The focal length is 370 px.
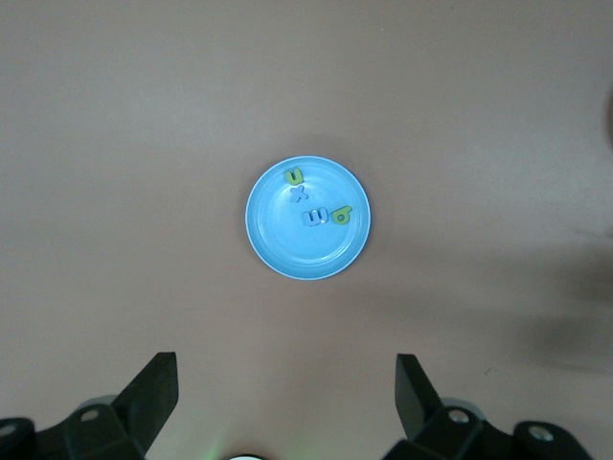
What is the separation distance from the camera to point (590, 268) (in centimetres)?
62.2

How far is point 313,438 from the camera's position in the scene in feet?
2.247

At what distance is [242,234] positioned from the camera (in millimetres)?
626

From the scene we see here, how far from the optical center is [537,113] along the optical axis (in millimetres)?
584

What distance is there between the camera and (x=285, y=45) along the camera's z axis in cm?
57.7

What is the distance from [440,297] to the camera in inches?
25.05

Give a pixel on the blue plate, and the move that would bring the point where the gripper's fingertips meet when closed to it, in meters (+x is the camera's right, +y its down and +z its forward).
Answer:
(296, 245), offset (-0.012, -0.043, 0.456)

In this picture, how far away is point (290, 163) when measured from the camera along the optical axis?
58.7cm

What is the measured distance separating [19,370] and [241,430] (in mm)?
422

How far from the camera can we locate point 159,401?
0.134 meters

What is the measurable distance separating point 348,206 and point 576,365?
496 mm

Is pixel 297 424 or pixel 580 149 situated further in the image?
pixel 297 424

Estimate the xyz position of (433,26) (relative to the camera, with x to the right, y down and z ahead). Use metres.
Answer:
(0.191, -0.320, 0.567)

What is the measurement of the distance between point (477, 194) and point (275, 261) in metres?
0.350

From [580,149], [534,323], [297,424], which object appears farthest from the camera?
[297,424]

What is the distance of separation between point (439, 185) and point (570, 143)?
0.217m

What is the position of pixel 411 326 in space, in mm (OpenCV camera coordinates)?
(177, 160, 645)

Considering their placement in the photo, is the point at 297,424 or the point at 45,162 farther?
the point at 297,424
